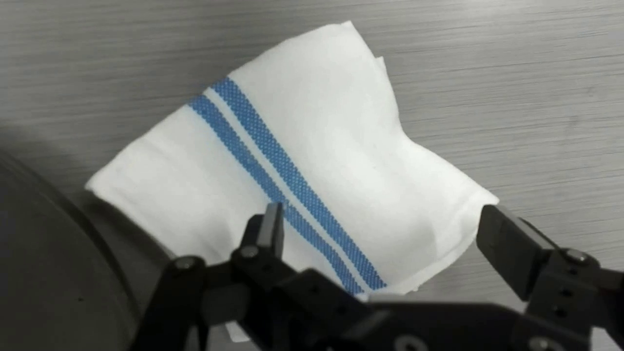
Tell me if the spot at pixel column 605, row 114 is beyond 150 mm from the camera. Yes.
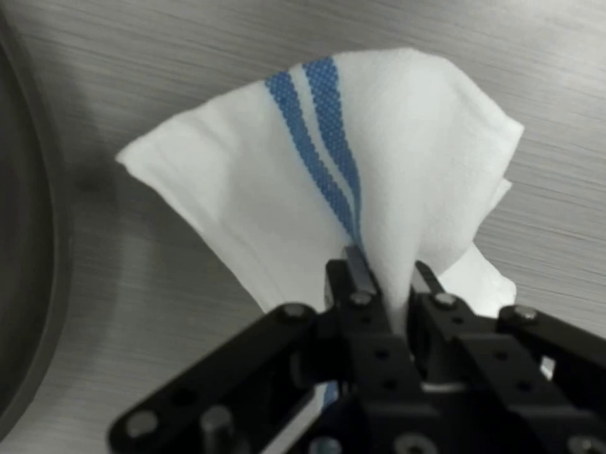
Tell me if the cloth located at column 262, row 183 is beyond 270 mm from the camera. No.
